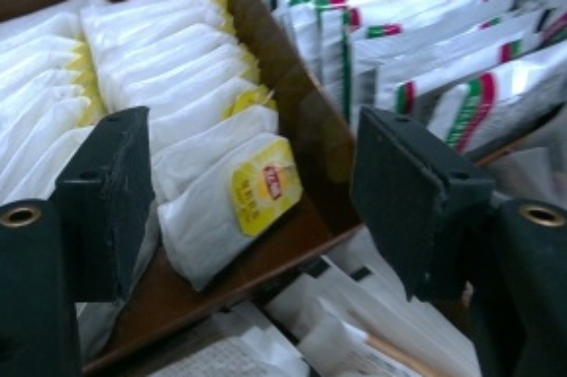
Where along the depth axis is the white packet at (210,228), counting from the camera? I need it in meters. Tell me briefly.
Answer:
0.144 m or so.
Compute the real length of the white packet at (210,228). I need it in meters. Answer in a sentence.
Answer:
I'd say 0.060 m.
